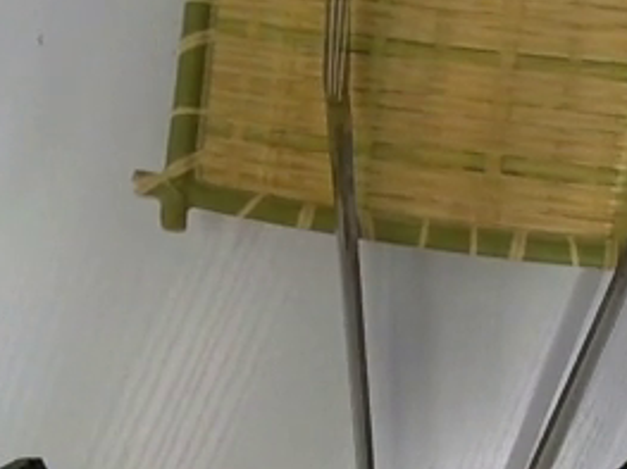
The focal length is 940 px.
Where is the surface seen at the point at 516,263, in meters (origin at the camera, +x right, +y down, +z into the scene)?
(0.067, 0.010, 0.310)

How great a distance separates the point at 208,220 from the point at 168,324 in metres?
0.039

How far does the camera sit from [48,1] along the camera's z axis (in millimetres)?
331

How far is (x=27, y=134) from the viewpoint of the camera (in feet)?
1.086

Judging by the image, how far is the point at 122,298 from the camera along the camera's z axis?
1.067 ft

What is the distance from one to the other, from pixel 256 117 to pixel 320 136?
0.071 feet

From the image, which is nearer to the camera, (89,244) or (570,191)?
(570,191)

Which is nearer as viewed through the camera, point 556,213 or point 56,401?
point 556,213

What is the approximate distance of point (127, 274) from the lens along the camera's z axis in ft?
1.067

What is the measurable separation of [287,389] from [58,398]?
0.267 feet

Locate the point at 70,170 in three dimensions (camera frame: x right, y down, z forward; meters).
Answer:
(-0.083, -0.021, 0.329)

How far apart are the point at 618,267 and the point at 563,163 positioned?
0.038m

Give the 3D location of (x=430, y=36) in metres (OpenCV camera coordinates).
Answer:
(0.038, -0.063, 0.312)

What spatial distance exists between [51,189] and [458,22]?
0.149 metres

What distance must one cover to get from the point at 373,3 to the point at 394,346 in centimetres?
11.3

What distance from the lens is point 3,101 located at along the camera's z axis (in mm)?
332

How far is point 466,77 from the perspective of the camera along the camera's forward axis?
1.019 feet

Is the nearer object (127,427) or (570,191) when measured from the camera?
(570,191)

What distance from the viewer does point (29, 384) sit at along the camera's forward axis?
0.328 m

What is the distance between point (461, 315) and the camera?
1.022ft

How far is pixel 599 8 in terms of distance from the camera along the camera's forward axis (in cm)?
30.7
